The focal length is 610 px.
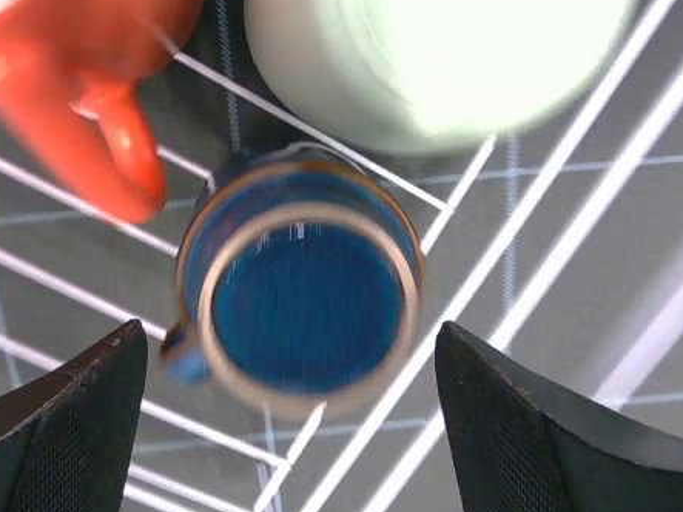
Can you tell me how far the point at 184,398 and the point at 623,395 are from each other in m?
0.193

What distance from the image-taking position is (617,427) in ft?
0.288

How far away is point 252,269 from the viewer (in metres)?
0.129

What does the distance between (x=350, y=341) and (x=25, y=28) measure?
88 mm

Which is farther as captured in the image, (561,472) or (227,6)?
(227,6)

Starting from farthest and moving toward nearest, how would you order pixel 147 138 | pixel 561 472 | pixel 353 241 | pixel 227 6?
pixel 227 6 > pixel 147 138 > pixel 353 241 > pixel 561 472

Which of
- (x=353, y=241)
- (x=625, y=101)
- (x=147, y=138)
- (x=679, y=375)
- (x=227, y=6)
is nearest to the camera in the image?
(x=353, y=241)

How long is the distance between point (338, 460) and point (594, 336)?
0.124 m

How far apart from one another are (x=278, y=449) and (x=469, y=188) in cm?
13.9

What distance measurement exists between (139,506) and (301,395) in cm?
17.5

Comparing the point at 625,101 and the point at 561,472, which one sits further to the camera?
the point at 625,101

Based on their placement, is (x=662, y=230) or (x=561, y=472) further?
(x=662, y=230)

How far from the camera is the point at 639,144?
239mm

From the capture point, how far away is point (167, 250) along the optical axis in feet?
0.767

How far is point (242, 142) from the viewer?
0.732 feet

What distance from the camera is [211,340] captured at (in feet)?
0.431

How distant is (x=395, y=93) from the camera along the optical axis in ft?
0.324

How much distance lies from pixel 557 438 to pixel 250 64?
0.171 metres

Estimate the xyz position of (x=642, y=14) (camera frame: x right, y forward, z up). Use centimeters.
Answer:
(10.7, 22.3, 8.6)

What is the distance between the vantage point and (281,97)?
16.9 cm

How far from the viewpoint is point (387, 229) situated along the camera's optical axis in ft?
0.435

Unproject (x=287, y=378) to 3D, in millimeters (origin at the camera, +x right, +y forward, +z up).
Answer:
(-12, 137, -28)

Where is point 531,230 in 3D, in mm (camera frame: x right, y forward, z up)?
(75, 245, 10)
